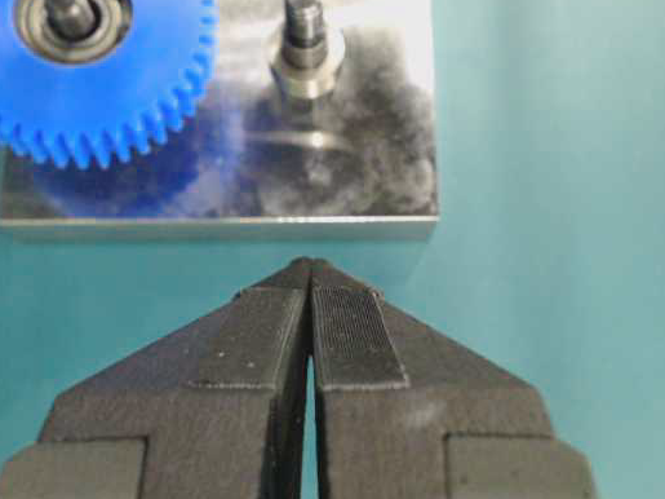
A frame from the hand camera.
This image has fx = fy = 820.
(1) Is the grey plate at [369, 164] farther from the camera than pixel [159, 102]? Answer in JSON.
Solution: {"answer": true}
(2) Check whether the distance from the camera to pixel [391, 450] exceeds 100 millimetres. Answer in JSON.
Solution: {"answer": false}
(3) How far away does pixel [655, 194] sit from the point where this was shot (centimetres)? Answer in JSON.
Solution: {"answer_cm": 30.5}
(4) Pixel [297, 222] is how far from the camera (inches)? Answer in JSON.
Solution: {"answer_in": 11.1}
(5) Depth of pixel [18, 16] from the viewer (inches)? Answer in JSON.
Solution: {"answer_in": 9.6}
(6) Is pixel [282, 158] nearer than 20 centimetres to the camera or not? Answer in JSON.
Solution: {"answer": false}
